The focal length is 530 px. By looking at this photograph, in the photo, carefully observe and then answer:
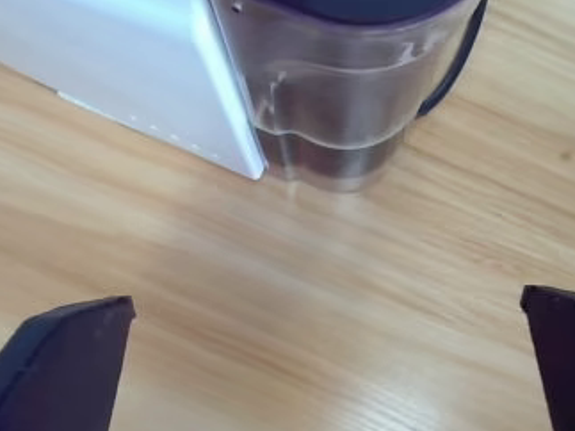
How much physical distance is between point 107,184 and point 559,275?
0.868 ft

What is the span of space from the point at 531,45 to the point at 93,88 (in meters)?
0.243

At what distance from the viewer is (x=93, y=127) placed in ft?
1.074

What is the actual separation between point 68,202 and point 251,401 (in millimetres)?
155

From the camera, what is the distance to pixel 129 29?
0.623ft

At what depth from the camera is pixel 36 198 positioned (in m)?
0.320

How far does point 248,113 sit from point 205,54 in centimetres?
5.1

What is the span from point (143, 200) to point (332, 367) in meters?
0.145

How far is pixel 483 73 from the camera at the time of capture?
1.057ft

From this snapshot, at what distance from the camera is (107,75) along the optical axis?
0.252 m

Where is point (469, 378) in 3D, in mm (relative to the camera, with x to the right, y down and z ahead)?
(103, 91, 284)

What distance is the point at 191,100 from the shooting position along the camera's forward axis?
229 mm

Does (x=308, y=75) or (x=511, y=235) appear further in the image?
(x=511, y=235)

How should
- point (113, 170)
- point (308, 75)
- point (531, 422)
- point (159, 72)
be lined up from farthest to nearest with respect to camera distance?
point (113, 170), point (531, 422), point (159, 72), point (308, 75)

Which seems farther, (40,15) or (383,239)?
(383,239)

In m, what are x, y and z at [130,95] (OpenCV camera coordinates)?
(-0.072, -0.054, 0.265)

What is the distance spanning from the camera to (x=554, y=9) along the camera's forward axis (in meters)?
0.328

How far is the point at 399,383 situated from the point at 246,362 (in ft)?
0.289

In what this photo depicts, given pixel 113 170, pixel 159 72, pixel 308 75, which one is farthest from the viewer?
pixel 113 170

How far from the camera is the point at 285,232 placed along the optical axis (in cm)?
30.8

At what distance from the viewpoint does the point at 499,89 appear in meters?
0.320

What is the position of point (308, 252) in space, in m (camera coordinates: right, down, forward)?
(0.012, 0.021, 0.305)
